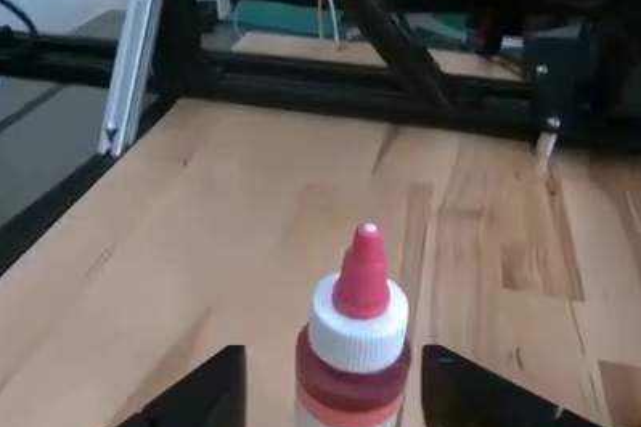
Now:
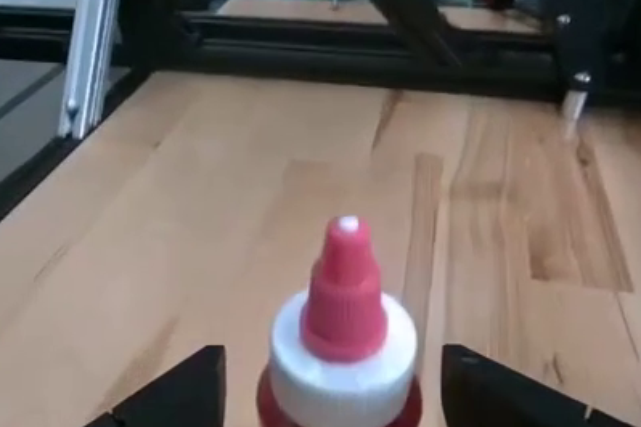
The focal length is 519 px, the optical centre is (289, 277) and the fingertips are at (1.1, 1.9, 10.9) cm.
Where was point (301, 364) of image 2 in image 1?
[331, 318]
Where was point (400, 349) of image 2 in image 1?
[398, 313]
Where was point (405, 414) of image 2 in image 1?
[399, 363]
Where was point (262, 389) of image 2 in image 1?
[301, 339]
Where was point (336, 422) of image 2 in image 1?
[352, 361]
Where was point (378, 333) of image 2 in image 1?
[384, 301]
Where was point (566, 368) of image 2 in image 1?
[525, 359]
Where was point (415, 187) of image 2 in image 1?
[408, 209]
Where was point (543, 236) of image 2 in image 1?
[514, 254]
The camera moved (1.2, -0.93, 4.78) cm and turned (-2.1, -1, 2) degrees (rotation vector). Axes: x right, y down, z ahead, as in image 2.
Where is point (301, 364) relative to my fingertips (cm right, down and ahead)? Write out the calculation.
Same point in image 1: (331, 318)
Lens distortion: small
Corrected for the turn = (331, 318) rotated by (2.1, 1, -2) degrees = (341, 297)
Shift in y = 297 - 364 = -67 px
Pixels from centre = 297 - 277 = 20 px
Depth = (focal length * move down - pixels from centre * move ahead) / shift = (519 * (-0.93) - 20 * 4.78) / (-67) = (-482.67 - 95.6) / (-67) = -578.27 / (-67) = 8.6 cm
Right of the camera = (x - centre x) * depth / focal length = (301 - 289) * 8.6 / 519 = 0.2 cm
Down from the camera = (y - centre y) * depth / focal length = (364 - 277) * 8.6 / 519 = 1.4 cm
From the fingertips = (right, down, depth) - fingertips = (0.2, 1.4, 8.6) - (1.1, 1.9, 10.9) = (-0.9, -0.5, -2.3) cm
Between the fingers? maybe
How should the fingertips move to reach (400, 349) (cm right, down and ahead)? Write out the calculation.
Same point in image 1: (398, 313)
Lens distortion: small
Corrected for the turn = (398, 313) rotated by (2.1, 1, -2) degrees = (408, 290)
Shift in y = 290 - 349 = -59 px
Pixels from centre = 290 - 277 = 13 px
Depth = (focal length * move down - pixels from centre * move ahead) / shift = (519 * (-0.93) - 13 * 4.78) / (-59) = (-482.67 - 62.14) / (-59) = -544.81 / (-59) = 9.2 cm
Right of the camera = (x - centre x) * depth / focal length = (400 - 289) * 9.2 / 519 = 2.0 cm
Down from the camera = (y - centre y) * depth / focal length = (349 - 277) * 9.2 / 519 = 1.3 cm
From the fingertips = (right, down, depth) - fingertips = (2.0, 1.3, 9.2) - (1.1, 1.9, 10.9) = (0.9, -0.6, -1.7) cm
Between the fingers? maybe
